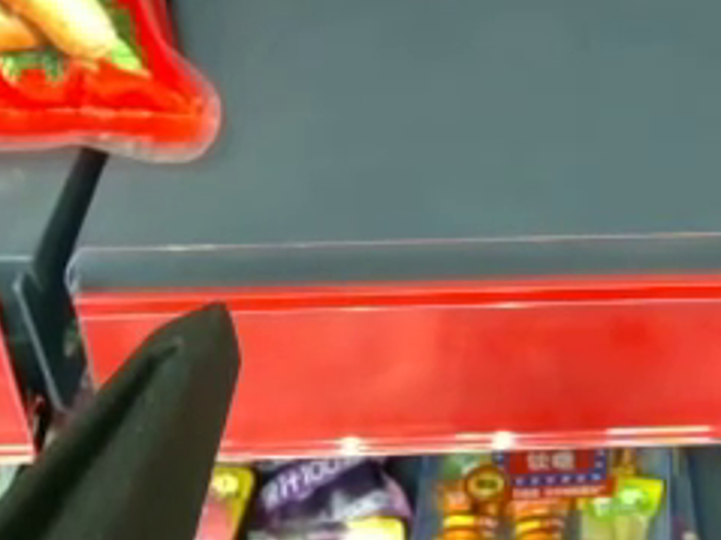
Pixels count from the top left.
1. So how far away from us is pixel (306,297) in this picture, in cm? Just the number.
21.7
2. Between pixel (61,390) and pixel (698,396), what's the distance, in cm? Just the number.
14.3
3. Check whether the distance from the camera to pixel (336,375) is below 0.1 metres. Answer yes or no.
no
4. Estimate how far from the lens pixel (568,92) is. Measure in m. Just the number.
0.250
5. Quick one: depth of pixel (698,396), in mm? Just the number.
210
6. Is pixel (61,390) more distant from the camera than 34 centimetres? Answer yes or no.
no
